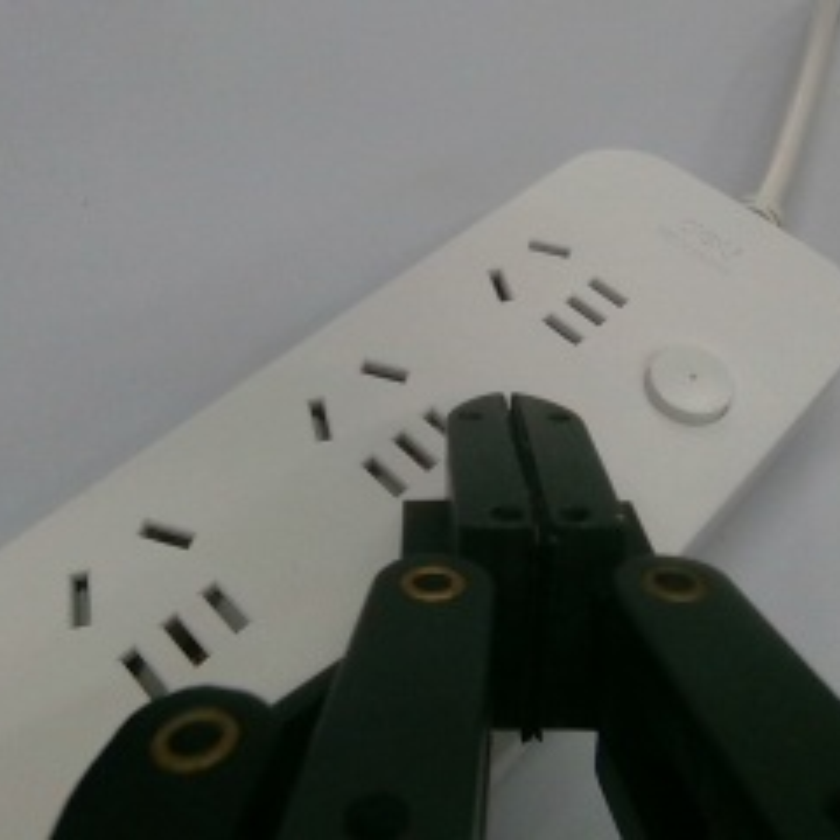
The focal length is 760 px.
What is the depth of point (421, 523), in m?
0.09
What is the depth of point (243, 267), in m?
0.18
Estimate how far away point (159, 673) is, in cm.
9.7
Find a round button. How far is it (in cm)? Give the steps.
Location: (691, 386)
Edges: (658, 353), (719, 415)
Apparent span = √((719 - 658)² + (415 - 353)²) = 87 px
Physical span ≈ 1.4 cm
Distance from the camera = focal length · physical span / apparent span = 760 · 1.4 / 87 = 12.2 cm
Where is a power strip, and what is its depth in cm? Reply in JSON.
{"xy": [624, 302], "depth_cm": 13.7}
